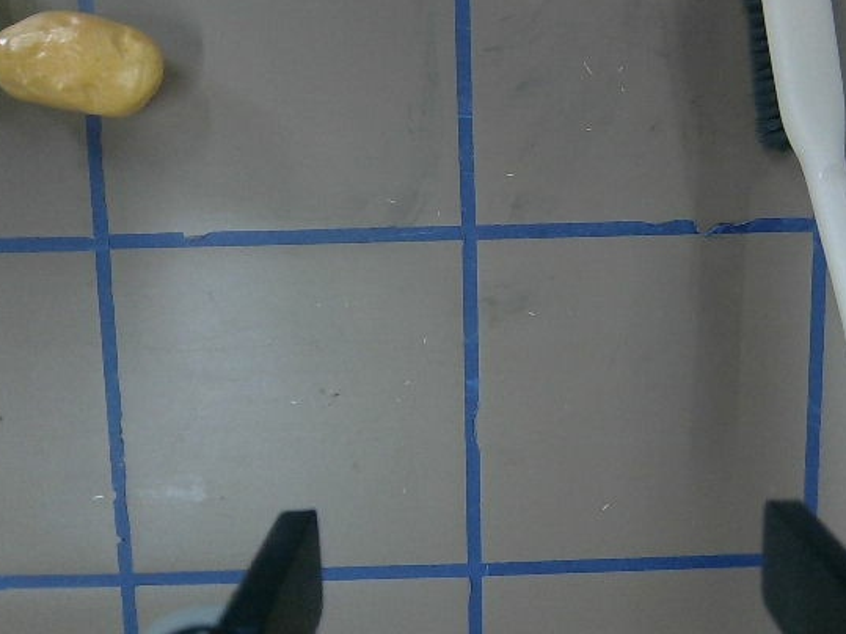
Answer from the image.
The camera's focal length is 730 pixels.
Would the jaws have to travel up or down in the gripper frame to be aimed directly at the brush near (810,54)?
up

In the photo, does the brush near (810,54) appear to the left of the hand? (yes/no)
No.

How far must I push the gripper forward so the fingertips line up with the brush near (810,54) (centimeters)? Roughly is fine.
29

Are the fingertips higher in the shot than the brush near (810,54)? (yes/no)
No.

